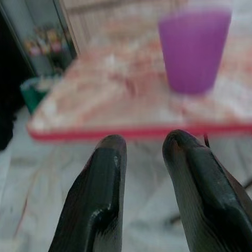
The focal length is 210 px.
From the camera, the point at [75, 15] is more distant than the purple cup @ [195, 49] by 0.887 metres.
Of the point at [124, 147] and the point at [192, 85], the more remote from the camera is the point at [192, 85].
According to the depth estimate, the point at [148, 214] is 0.900 metres from the camera.
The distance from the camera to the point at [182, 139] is 0.086 metres.
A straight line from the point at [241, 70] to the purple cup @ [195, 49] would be 0.119 metres long.
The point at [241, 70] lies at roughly 0.293 metres from the camera.
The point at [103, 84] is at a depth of 0.337 metres.
